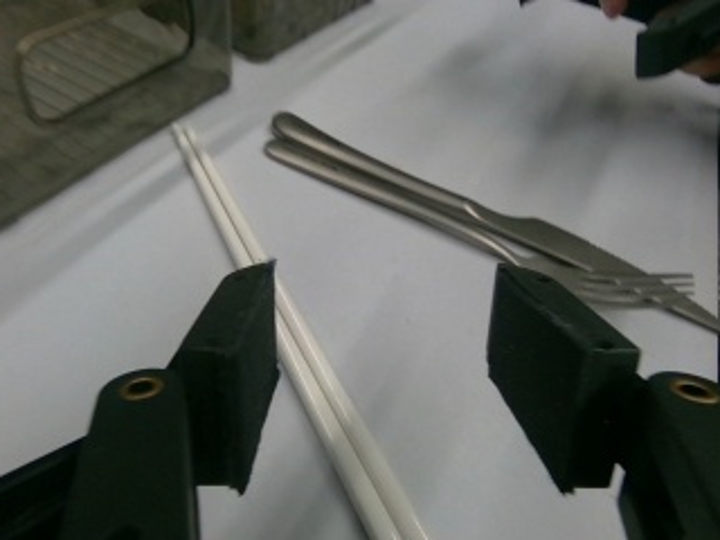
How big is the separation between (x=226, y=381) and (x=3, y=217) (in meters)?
0.159

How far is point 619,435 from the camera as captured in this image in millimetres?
74

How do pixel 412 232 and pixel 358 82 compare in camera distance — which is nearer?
pixel 412 232

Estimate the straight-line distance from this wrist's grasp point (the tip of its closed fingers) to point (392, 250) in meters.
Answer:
0.099

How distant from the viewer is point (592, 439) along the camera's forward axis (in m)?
0.075

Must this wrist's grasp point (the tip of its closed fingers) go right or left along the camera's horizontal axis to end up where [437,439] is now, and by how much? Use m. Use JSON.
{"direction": "right", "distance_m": 0.020}

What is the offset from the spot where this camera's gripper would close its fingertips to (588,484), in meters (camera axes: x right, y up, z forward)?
(0.030, -0.026, -0.037)

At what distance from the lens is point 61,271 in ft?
0.569

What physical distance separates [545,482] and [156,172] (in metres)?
0.196

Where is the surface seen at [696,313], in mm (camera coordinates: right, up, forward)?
(146, -19, 216)

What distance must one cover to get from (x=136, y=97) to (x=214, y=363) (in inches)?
7.07

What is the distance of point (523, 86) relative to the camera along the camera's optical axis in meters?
0.326

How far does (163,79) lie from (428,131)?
13.9 centimetres

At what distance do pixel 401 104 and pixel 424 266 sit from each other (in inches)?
4.78

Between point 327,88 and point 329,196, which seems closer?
point 329,196

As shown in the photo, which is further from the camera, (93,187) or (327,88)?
(327,88)

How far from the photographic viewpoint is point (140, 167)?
0.701 feet

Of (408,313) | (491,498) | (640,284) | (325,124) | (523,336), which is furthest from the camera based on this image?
(325,124)

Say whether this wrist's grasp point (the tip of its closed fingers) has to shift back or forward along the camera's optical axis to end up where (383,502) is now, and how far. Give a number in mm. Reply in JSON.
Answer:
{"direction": "forward", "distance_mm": 33}

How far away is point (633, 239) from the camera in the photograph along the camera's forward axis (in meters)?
0.247

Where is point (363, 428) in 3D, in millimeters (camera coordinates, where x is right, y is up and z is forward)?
(1, -52, 159)

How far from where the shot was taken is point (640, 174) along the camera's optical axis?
0.934 ft

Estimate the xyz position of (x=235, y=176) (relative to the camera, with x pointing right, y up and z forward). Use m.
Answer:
(-0.057, 0.043, 0.221)

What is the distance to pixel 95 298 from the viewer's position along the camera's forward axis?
16.9cm

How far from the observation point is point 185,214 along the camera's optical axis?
0.202 meters

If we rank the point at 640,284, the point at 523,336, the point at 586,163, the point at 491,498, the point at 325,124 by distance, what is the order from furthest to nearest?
the point at 586,163 > the point at 325,124 > the point at 640,284 > the point at 491,498 > the point at 523,336

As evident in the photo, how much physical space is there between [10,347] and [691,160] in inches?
14.25
